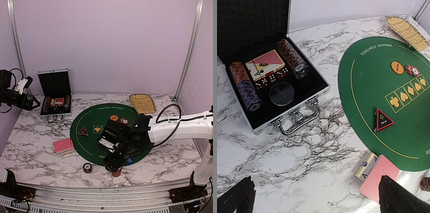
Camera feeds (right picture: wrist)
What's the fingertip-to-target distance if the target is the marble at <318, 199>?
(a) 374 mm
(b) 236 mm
(b)

